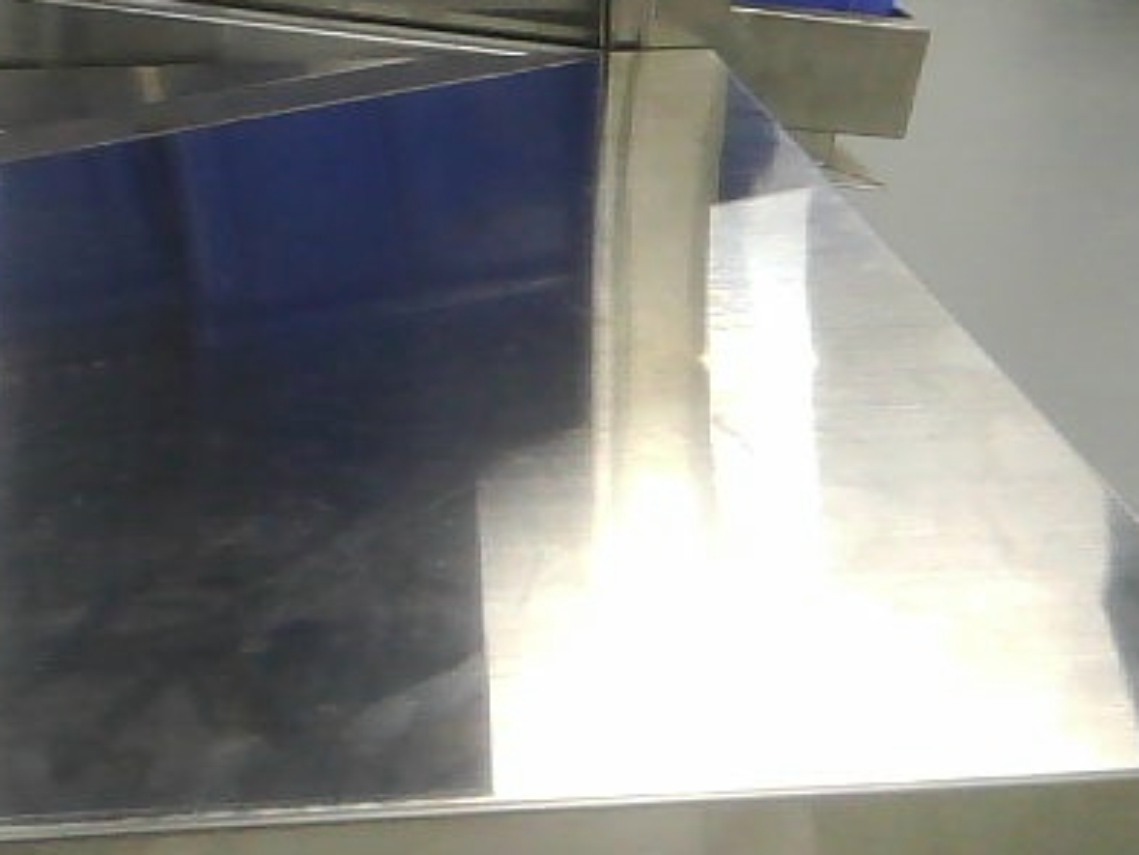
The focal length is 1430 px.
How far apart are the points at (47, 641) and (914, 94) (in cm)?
67.3
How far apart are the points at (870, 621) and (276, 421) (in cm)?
17.1
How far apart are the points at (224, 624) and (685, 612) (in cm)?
10.1
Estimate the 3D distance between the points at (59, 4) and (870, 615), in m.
0.605
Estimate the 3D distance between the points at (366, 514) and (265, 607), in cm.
4.2
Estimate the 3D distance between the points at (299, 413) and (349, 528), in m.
0.063
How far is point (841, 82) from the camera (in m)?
0.839
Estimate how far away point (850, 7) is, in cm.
84.5
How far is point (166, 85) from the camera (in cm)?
76.6
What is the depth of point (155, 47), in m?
0.762
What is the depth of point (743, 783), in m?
0.265
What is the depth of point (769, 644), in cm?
30.1
